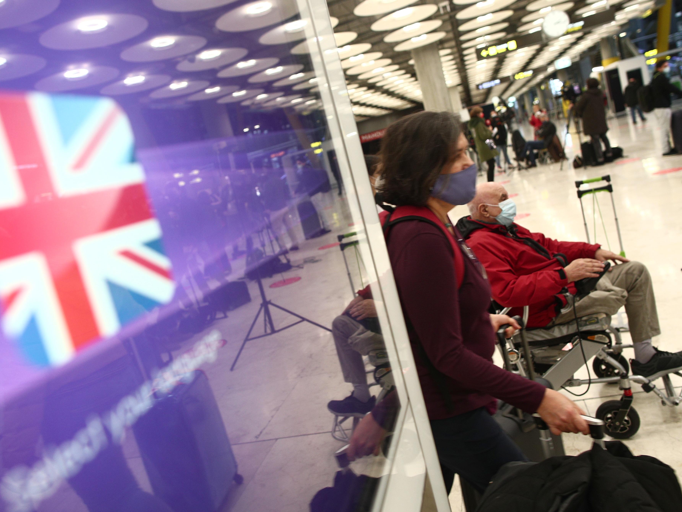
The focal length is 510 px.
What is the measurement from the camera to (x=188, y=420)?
21.1 inches

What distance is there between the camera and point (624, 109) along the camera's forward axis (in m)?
26.3

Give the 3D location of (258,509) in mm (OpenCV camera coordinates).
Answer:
(-117, 357, 720)

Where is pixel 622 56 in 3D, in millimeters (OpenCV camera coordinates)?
(14931, -10615, 27913)

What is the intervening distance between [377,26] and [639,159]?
6064mm

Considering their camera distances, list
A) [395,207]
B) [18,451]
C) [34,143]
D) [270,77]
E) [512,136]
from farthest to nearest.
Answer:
[512,136], [395,207], [270,77], [34,143], [18,451]

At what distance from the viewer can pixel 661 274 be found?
14.5 ft

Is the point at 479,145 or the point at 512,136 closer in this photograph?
the point at 479,145

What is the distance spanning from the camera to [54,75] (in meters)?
0.45

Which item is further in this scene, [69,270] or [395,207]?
[395,207]

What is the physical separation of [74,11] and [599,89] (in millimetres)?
12165

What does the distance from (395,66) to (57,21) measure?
19.3m

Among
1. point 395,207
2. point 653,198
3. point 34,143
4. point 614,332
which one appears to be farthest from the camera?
point 653,198

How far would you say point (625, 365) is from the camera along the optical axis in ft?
9.13

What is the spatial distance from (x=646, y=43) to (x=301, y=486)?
117 feet

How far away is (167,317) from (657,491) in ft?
3.76

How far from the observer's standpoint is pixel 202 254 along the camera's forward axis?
624 millimetres

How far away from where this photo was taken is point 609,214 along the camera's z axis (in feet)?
21.9

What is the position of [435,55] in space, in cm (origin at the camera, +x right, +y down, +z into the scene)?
(288, -616, 1591)

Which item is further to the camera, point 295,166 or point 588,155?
point 588,155

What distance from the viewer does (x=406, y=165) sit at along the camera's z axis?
59.0 inches

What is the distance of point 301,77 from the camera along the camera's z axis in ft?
3.84

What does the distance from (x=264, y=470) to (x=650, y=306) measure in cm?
267
